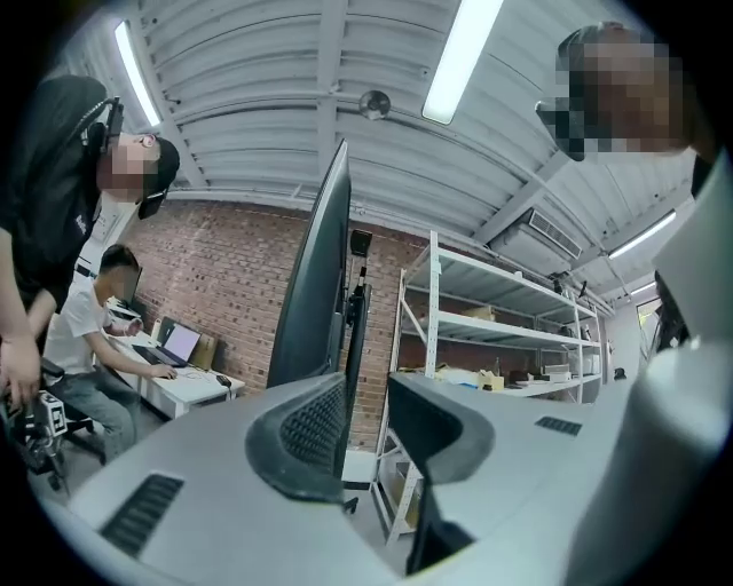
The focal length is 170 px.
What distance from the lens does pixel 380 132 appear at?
1.20 meters

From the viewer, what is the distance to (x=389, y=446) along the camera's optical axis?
1.08 m

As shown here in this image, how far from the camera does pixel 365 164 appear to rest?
1.52m

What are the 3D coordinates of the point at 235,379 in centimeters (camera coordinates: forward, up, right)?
(104.4, -67.7, -100.3)

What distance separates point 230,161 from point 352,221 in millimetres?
1762

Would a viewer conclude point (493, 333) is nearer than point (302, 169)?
Yes

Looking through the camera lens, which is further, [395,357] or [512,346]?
[512,346]

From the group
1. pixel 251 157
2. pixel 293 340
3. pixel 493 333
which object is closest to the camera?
pixel 293 340

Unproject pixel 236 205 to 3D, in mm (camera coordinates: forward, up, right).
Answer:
(1664, 1031, -1571)

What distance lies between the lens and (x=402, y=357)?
1.39 meters

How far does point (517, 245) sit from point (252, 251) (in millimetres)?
2941

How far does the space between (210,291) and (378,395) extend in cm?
179.8

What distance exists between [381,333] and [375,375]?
357mm

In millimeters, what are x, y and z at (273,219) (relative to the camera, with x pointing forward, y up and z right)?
(1672, 784, -1024)

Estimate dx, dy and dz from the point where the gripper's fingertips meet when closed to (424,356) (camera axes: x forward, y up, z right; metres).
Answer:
(1.311, -0.524, 0.493)

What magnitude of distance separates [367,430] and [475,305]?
159.9 cm

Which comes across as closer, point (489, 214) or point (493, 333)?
point (493, 333)

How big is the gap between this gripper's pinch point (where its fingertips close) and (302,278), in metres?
0.19

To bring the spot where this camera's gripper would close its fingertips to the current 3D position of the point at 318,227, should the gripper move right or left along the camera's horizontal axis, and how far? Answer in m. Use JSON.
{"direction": "left", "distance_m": 0.091}

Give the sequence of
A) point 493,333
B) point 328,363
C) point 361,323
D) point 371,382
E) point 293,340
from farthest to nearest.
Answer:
point 371,382, point 493,333, point 361,323, point 328,363, point 293,340

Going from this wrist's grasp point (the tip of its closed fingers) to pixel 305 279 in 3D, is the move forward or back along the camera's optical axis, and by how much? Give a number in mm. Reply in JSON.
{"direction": "forward", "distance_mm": 142}

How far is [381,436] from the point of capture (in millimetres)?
1100

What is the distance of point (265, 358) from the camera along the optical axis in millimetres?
1230

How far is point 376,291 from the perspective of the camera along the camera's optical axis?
1571 mm

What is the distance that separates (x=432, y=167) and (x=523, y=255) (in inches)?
63.93

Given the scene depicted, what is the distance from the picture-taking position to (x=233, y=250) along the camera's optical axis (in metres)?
1.49

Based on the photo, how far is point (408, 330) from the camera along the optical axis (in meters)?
1.40
